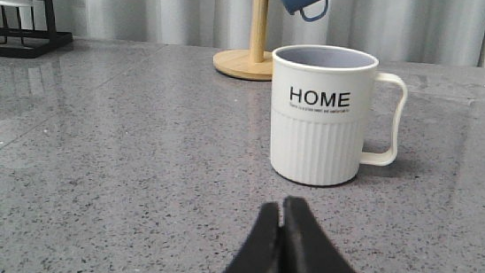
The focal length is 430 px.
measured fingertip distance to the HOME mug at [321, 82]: 19 cm
